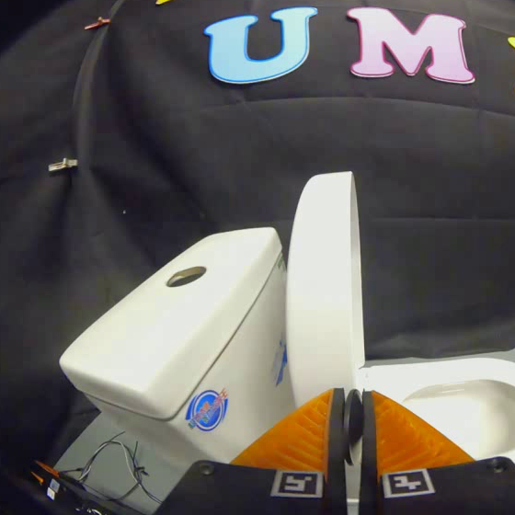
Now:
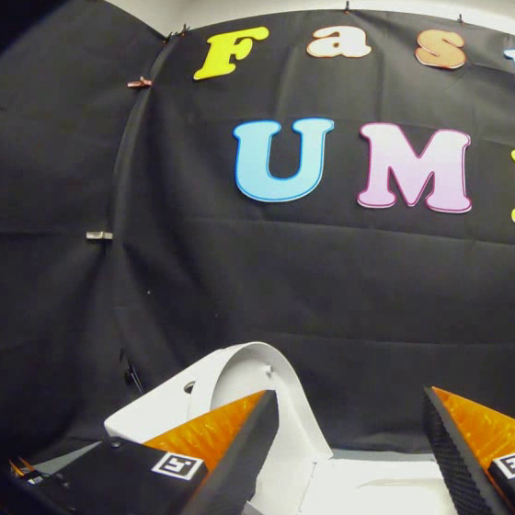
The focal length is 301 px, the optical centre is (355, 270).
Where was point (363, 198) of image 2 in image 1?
[357, 68]
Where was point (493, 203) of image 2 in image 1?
[496, 79]
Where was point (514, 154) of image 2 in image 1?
[511, 40]
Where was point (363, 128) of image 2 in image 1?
[350, 11]
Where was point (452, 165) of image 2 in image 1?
[449, 43]
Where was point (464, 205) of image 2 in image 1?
[467, 77]
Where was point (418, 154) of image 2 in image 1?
[413, 31]
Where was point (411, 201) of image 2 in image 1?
[410, 71]
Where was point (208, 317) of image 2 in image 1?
[193, 220]
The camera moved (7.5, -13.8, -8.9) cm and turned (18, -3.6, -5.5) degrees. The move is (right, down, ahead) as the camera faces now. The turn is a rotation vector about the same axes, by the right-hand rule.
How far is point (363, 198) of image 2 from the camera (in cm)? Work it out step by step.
Same point in image 1: (357, 68)
Lens distortion: too large to triangulate
Depth by eye ≈ 89.0 cm
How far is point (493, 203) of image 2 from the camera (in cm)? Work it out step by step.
Same point in image 1: (496, 79)
Lens distortion: too large to triangulate
Depth by eye ≈ 87.2 cm
